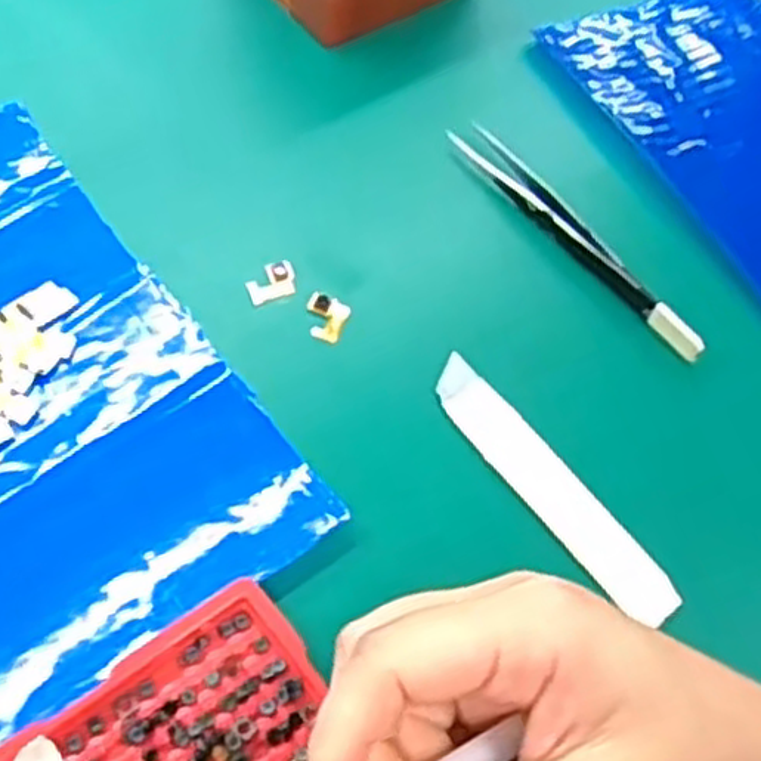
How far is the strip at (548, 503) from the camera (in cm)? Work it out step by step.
Edge pixels: (443, 369), (669, 617)
Physical span across the line of sight ~ 10.8 cm
Apparent span = sqrt((669 - 443)**2 + (617 - 369)**2) = 336 px
Focal length ~ 980 px
Distance = focal length * physical span / apparent span = 980 * 10.8 / 336 = 31.5 cm
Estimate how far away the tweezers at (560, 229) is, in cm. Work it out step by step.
Edge pixels: (450, 130), (699, 358)
Physical span across the line of sight ~ 12.6 cm
Apparent span = sqrt((699 - 450)**2 + (358 - 130)**2) = 338 px
Distance = focal length * physical span / apparent span = 980 * 12.6 / 338 = 36.5 cm
